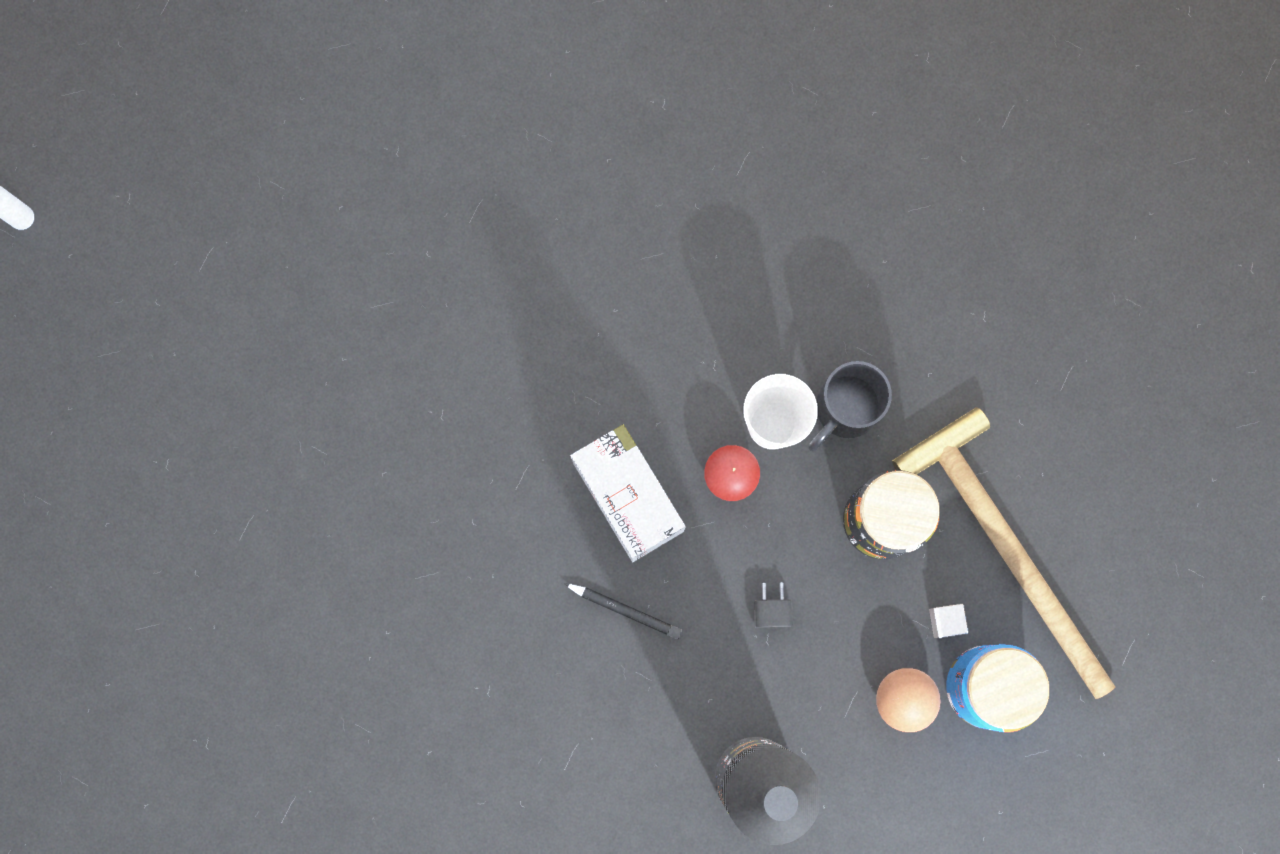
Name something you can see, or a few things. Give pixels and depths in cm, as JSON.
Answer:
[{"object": "cup", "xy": [780, 411], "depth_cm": 179.7}, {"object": "plug", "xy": [773, 610], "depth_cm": 174.4}]

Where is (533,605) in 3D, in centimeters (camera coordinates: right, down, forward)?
(-11.5, 19.3, 177.0)

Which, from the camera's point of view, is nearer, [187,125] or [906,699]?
[906,699]

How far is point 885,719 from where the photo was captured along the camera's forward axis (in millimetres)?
1714

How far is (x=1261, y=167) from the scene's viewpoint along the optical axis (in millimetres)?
1842

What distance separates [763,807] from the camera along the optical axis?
1452 mm

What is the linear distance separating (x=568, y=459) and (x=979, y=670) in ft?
1.615

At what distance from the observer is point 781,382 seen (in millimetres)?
1718

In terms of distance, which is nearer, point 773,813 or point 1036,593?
point 773,813

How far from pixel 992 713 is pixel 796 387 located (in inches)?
15.26

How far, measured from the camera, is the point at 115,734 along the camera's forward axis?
1.750 m

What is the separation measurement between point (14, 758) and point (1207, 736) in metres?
1.277

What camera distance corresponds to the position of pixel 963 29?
1865 mm

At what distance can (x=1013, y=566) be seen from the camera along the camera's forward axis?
1.756 metres

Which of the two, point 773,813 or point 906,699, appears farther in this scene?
point 906,699

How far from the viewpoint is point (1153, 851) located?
1.734 metres

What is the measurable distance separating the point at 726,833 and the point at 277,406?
673mm

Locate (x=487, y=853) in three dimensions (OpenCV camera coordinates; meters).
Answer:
(-0.162, 0.452, 1.733)
